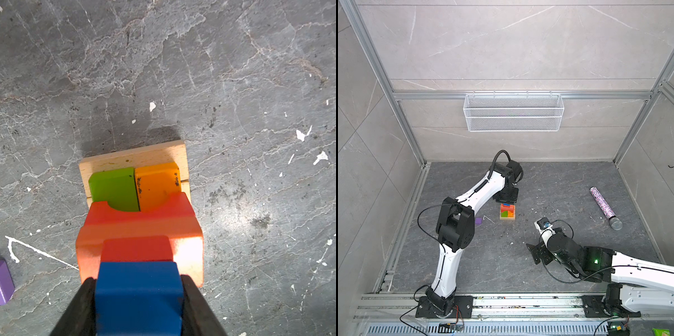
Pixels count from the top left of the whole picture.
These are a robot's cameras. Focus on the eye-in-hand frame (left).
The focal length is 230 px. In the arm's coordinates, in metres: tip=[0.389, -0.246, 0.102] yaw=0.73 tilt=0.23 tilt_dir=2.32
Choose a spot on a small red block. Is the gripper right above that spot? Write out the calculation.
Small red block: pixel (138, 248)
Spot straight below the gripper: (135, 293)
Gap right in the picture ≈ 0.001 m
Gap up in the picture ≈ 0.015 m
Picture right, in the arm's axes = (cos(yaw), sin(yaw)) = (cos(0.73), sin(0.73)) = (0.745, 0.667)
Picture up, in the arm's axes = (-sin(yaw), cos(yaw)) = (-0.667, 0.745)
Move = gap right × picture right + gap up × picture up = 0.001 × (0.745, 0.667) + 0.015 × (-0.667, 0.745) = (-0.009, 0.012) m
New position = tip + move = (0.389, -0.246) + (-0.009, 0.012) = (0.380, -0.234) m
Distance to move = √((-0.009)² + 0.012²) = 0.015 m
Lined up (within 0.02 m)? 0.015 < 0.02, so yes
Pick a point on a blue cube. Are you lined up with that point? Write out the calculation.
Blue cube: pixel (138, 307)
Spot straight below the gripper: (135, 293)
Gap right in the picture ≈ 0.001 m
Gap up in the picture ≈ 0.009 m (measured parallel to the ground, though from here the point appears below the landing spot)
Picture right, in the arm's axes = (cos(yaw), sin(yaw)) = (cos(0.73), sin(0.73)) = (0.745, 0.667)
Picture up, in the arm's axes = (-sin(yaw), cos(yaw)) = (-0.667, 0.745)
Move = gap right × picture right + gap up × picture up = 0.001 × (0.745, 0.667) + 0.009 × (-0.667, 0.745) = (-0.005, 0.007) m
New position = tip + move = (0.389, -0.246) + (-0.005, 0.007) = (0.384, -0.239) m
Distance to move = √((-0.005)² + 0.007²) = 0.009 m
Lined up (within 0.02 m)? 0.009 < 0.02, so yes
